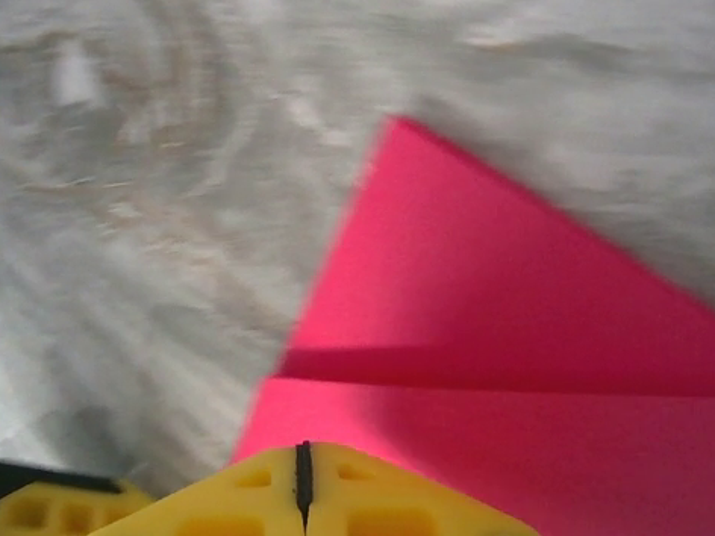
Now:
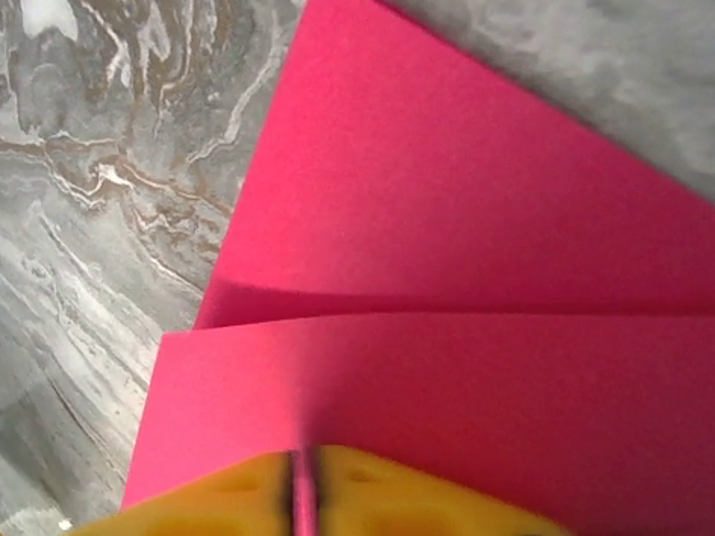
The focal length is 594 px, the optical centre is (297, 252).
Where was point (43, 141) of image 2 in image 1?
[70, 185]
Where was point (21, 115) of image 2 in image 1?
[52, 166]
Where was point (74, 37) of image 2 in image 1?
[103, 108]
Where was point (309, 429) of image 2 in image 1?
moved
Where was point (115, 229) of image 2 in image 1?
[129, 251]
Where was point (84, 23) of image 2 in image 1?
[108, 98]
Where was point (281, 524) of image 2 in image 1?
on the gripper
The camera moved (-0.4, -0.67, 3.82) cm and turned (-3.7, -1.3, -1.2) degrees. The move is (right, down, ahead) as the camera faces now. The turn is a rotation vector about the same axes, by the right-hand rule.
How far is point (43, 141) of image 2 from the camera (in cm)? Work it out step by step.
In image 1: (70, 185)
Lens distortion: small
Corrected for the turn = (70, 185) rotated by (3.7, 1.3, 1.2) degrees = (85, 142)
Shift in x = 85 - 43 = 42 px
Pixels from centre = 85 - 297 = -212 px
Depth = (focal length · move right - pixels from centre · move ahead) / shift = (594 · (-0.4) - (-212) · 3.82) / 42 = (-237.6 - (-809.84)) / 42 = 572.24 / 42 = 13.6 cm
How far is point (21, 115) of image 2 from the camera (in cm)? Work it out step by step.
In image 1: (52, 166)
Lens distortion: small
Corrected for the turn = (52, 166) rotated by (3.7, 1.3, 1.2) degrees = (67, 122)
Shift in x = 67 - 21 = 46 px
Pixels from centre = 67 - 297 = -230 px
Depth = (focal length · move right - pixels from centre · move ahead) / shift = (594 · (-0.4) - (-230) · 3.82) / 46 = (-237.6 - (-878.6)) / 46 = 641 / 46 = 13.9 cm
